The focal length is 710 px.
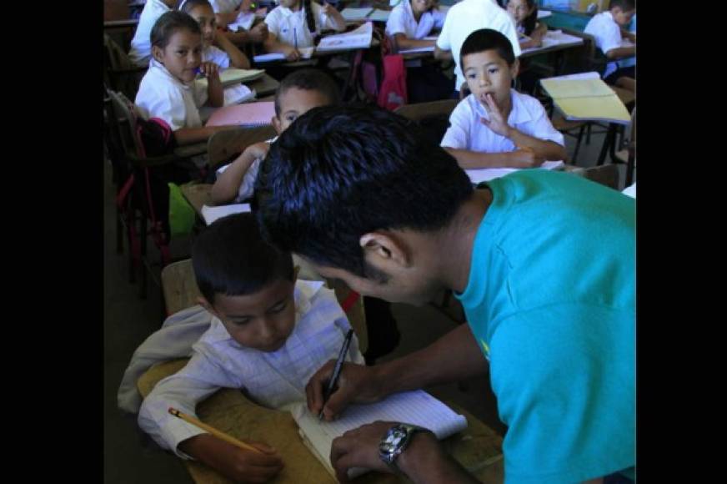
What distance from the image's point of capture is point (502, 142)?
2.76 meters

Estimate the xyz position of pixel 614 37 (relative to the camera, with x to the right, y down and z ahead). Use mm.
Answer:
(1744, -1425, 4957)

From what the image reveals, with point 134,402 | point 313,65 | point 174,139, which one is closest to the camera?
point 134,402

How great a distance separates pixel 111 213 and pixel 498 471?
3.27 meters

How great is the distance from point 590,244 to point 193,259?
91 centimetres

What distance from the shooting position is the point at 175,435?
1.16m

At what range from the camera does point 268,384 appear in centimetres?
142

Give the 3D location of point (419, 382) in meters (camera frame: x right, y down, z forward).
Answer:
(0.10, 0.26, 1.30)

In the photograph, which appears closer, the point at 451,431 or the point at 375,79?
the point at 451,431

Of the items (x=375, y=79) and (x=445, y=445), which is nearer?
(x=445, y=445)

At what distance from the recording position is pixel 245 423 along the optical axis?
123 centimetres

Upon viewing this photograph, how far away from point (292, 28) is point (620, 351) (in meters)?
4.56

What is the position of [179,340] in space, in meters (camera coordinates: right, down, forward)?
(-0.37, 0.20, 1.43)

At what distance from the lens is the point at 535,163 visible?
2504 millimetres

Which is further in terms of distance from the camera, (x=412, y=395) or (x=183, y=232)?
(x=183, y=232)

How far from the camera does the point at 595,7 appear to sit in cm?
659

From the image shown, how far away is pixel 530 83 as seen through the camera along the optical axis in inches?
197

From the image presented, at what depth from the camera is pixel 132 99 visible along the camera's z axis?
395cm

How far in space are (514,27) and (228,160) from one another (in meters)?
2.23

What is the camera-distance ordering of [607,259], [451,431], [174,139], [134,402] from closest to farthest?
[607,259], [451,431], [134,402], [174,139]

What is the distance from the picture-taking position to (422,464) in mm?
1000

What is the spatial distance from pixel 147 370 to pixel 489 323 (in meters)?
0.77

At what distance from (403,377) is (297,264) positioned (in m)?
0.51
